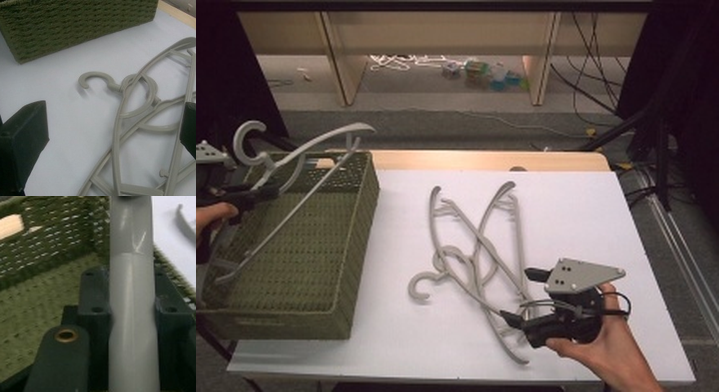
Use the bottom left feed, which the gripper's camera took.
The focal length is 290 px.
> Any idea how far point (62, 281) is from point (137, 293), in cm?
29.9 cm
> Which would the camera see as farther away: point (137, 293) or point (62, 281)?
point (62, 281)
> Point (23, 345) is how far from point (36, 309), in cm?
4.8 cm
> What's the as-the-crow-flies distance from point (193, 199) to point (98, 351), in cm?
45.8 cm
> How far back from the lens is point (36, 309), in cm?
36.0 cm
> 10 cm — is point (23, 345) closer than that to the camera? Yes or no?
no
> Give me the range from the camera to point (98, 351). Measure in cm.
8.4 cm
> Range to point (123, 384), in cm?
8.0 cm
